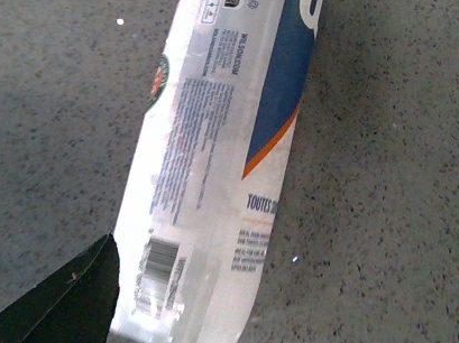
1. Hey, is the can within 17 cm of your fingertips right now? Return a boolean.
True
